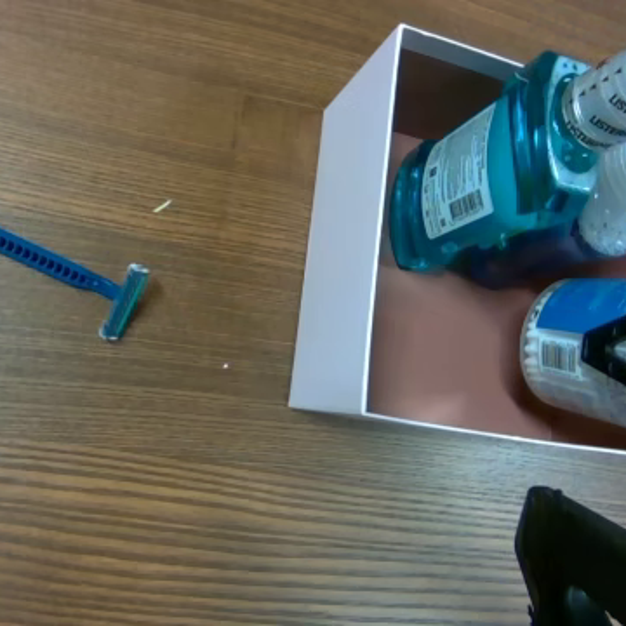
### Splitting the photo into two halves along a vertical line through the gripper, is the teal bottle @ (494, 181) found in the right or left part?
right

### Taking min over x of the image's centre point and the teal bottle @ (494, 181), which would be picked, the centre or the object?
the centre

